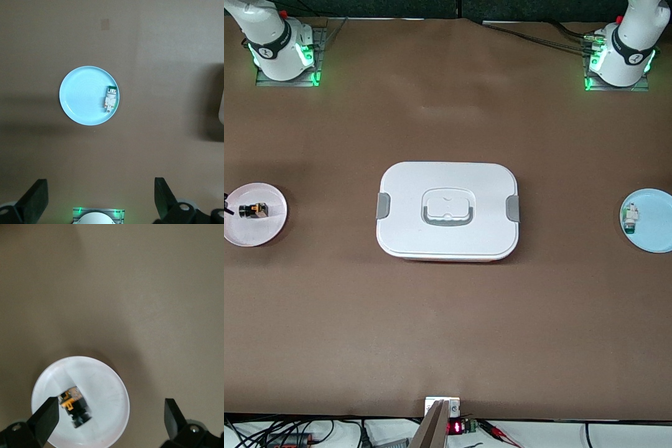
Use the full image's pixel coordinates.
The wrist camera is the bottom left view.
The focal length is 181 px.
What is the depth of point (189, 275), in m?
0.338
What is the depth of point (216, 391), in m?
0.337
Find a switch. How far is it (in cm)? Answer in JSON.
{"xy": [74, 406], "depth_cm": 31.6}
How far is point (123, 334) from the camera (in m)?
0.346
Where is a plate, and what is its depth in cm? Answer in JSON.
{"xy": [103, 387], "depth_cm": 34.7}
